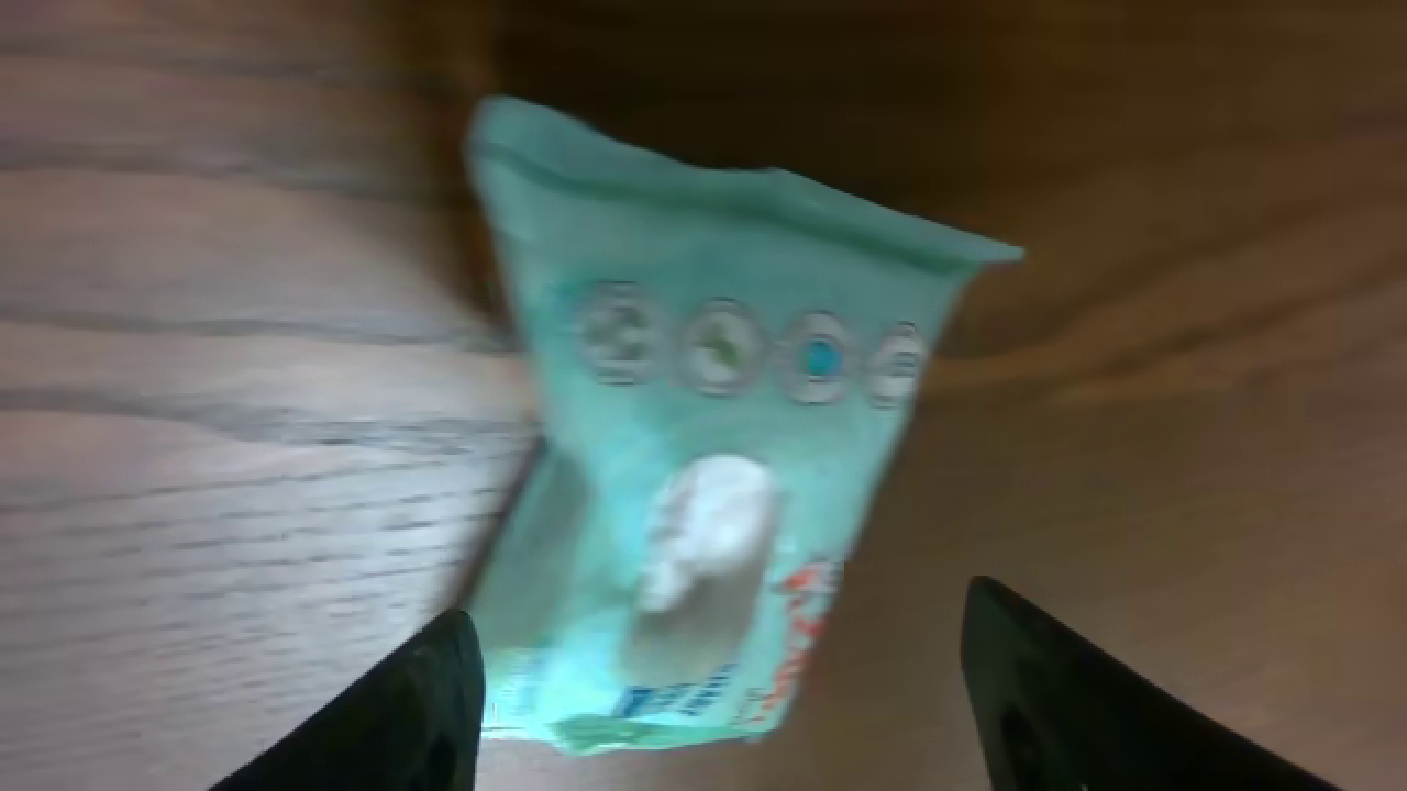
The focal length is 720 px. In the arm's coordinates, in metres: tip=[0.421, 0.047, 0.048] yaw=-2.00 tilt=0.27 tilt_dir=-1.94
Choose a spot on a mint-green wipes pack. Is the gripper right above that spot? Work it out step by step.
Mint-green wipes pack: at (704, 484)
Spot straight below the gripper: (665, 571)
Gap right in the picture ≈ 0.005 m
Gap up in the picture ≈ 0.015 m
Picture right, in the arm's axes = (cos(yaw), sin(yaw)) = (cos(-2.00), sin(-2.00)) = (-0.416, -0.909)
Picture up, in the arm's axes = (-sin(yaw), cos(yaw)) = (0.909, -0.416)
Move = gap right × picture right + gap up × picture up = 0.005 × (-0.416, -0.909) + 0.015 × (0.909, -0.416) = (0.012, -0.011) m
New position = tip + move = (0.421, 0.047) + (0.012, -0.011) = (0.433, 0.036) m
Distance to move = √(0.012² + (-0.011)²) = 0.016 m
Lined up (within 0.02 m)? 0.016 < 0.02, so yes
